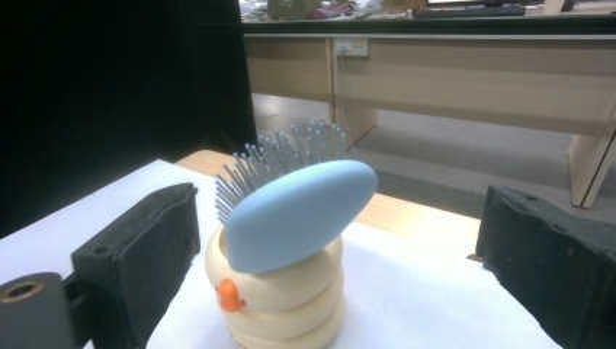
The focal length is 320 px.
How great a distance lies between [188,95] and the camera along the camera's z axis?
146.0 centimetres

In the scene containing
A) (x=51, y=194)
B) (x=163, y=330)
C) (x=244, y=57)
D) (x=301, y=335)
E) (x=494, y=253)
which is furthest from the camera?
(x=244, y=57)

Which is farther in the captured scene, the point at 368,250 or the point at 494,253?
the point at 368,250

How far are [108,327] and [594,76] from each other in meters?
1.612

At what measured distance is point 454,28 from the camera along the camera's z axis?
2.896ft

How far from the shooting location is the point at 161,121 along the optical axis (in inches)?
54.37

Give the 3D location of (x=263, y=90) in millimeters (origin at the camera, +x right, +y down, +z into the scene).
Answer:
(-281, -536, 2031)

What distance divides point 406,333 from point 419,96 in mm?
1460

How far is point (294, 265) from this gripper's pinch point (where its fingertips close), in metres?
0.108

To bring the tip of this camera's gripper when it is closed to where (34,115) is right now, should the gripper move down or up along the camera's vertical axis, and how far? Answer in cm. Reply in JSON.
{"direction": "up", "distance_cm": 19.1}

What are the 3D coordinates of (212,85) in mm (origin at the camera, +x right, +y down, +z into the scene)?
(-432, -407, 1439)

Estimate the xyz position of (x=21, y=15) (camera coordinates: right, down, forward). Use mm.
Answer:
(-839, -466, 924)

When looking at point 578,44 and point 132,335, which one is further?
point 578,44

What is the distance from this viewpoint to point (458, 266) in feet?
1.035

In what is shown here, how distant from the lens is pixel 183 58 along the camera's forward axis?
140.8 centimetres

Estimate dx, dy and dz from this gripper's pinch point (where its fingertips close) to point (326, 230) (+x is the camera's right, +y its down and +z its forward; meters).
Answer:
(0.000, 0.020, 0.039)

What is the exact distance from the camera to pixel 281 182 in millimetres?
112

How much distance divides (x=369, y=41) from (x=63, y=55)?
123.8cm

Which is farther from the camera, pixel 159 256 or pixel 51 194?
pixel 51 194

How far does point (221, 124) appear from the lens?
1.537 meters

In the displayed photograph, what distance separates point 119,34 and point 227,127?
0.564m

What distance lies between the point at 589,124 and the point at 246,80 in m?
1.407

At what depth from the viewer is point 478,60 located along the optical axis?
133.7cm

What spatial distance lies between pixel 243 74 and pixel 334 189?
1.353 metres

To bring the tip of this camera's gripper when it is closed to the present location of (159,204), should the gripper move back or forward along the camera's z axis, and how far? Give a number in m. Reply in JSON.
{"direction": "back", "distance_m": 0.035}

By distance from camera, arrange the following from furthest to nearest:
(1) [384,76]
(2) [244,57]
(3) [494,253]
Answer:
1. (1) [384,76]
2. (2) [244,57]
3. (3) [494,253]

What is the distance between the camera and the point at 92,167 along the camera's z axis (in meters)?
1.170
